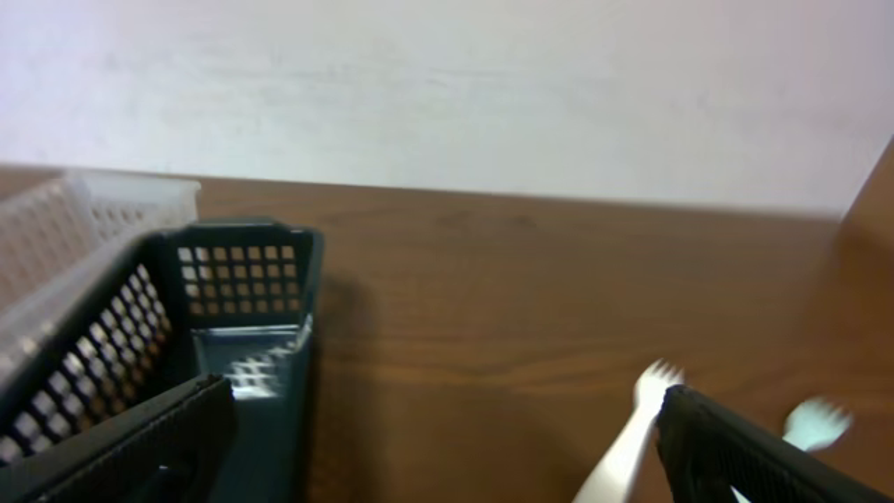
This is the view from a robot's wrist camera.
1. What horizontal direction, left or right, takes the black basket near <197, 308> to the white fork near <616, 465> in this picture?
right
2. what vertical direction in the picture gets the gripper away from the white fork near <616, 465>, down or up?
up
3. Picture-wise, does getting the black basket near <197, 308> to the white fork near <616, 465> require moving it down or up?
down
